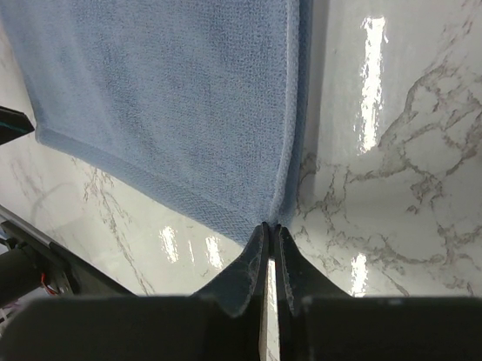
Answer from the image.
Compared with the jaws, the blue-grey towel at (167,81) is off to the left.
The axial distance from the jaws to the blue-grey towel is 6.9 centimeters.
